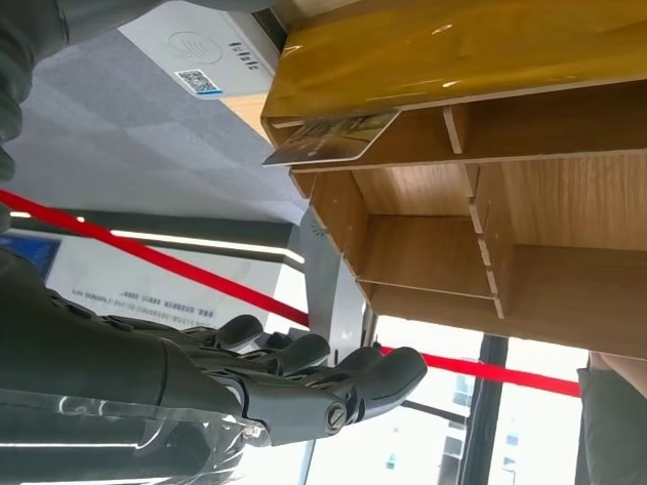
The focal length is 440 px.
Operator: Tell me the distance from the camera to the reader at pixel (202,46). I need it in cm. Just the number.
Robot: 25.3
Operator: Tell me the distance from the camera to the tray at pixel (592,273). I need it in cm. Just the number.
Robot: 26.7
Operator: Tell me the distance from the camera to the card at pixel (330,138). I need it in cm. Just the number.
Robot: 20.1
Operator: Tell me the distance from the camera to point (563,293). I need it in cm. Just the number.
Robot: 27.1
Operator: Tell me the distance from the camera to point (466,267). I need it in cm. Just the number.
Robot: 28.4
